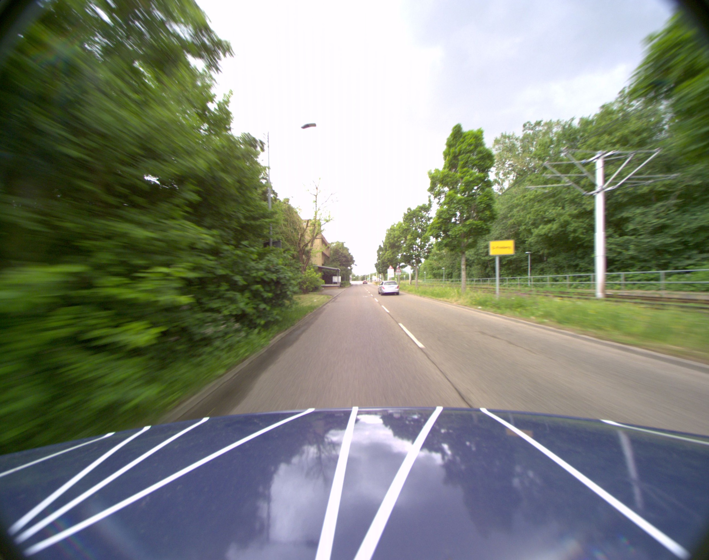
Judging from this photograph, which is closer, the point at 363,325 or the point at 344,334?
the point at 344,334

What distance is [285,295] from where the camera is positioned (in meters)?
6.84

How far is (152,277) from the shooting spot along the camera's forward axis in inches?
121

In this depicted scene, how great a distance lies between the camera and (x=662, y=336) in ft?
16.3

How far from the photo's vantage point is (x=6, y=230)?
2249 millimetres

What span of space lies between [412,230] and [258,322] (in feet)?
78.2

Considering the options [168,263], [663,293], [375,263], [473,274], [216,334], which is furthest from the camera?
[375,263]

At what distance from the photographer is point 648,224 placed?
1662 centimetres

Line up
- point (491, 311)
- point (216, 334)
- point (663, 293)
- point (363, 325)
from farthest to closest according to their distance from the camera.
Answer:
1. point (663, 293)
2. point (491, 311)
3. point (363, 325)
4. point (216, 334)

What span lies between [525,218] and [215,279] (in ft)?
93.0

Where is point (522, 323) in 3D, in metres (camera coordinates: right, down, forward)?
(5.22, 1.29, 7.80)

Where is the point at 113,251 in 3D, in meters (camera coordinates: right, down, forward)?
(-3.20, -0.41, 3.29)

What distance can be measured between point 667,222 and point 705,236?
1858 mm

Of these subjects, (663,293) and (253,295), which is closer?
(253,295)

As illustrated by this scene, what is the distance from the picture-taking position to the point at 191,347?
14.6 feet

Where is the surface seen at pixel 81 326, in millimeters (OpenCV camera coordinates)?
(-2911, 458, 2640)

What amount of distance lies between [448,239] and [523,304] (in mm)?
6814

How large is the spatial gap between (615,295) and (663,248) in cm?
453

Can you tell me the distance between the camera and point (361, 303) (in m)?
16.9

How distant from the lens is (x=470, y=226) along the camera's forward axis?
46.9ft

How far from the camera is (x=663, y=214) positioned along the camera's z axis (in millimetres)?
15481

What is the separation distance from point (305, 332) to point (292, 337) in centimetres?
64

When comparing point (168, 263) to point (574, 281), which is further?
point (574, 281)
